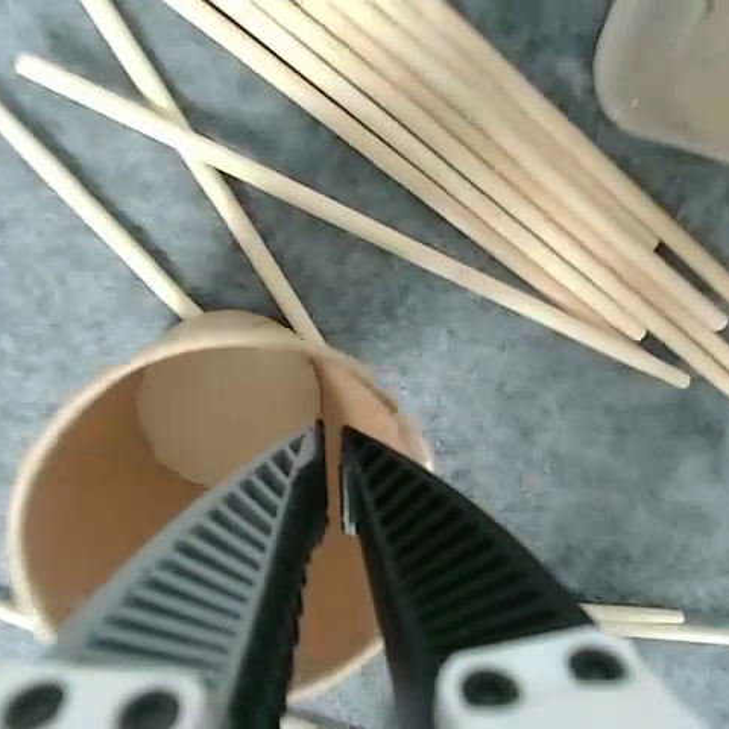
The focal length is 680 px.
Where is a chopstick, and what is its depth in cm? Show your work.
Pixel: (52, 76)
Edges: (19, 60), (689, 382)
Size in pixels = √((689 − 19)² + (382 − 60)²) = 743 px
Actual size ≈ 20.1 cm
Depth = focal length × actual size / size in pixels = 680 × 20.1 / 743 = 18.4 cm
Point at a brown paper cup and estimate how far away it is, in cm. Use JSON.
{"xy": [170, 421], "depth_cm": 20.3}
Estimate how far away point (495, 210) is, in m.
0.187
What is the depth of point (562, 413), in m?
0.217
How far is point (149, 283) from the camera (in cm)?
19.4
